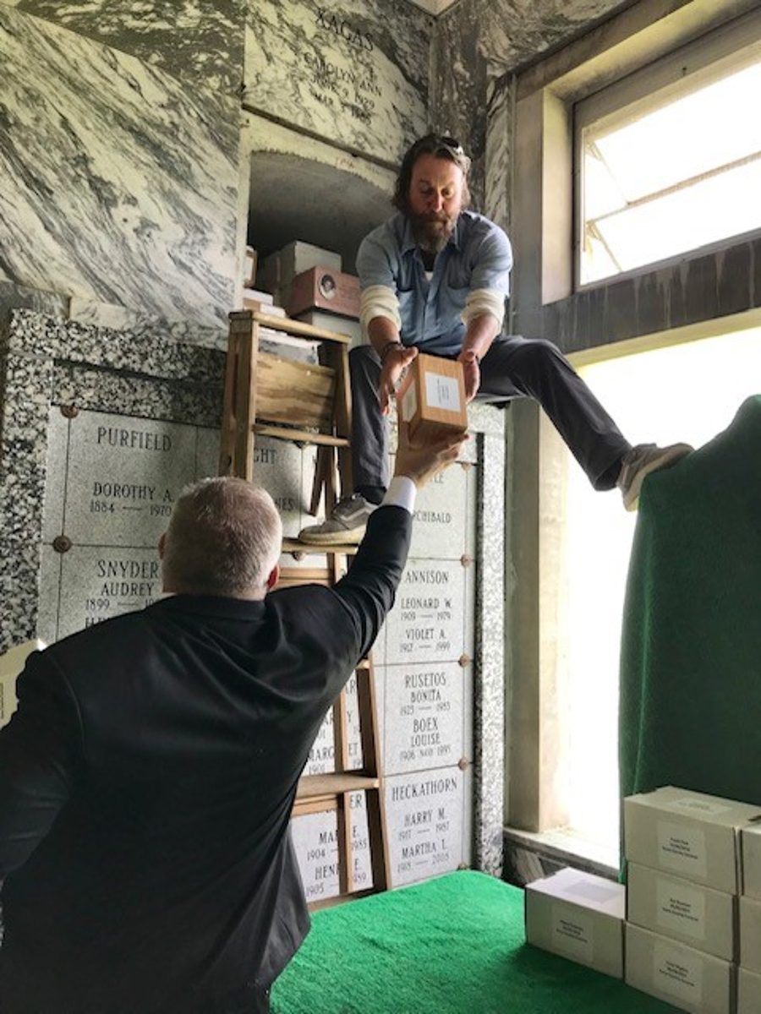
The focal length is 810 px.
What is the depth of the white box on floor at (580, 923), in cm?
181.9
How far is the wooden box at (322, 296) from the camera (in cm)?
318.8
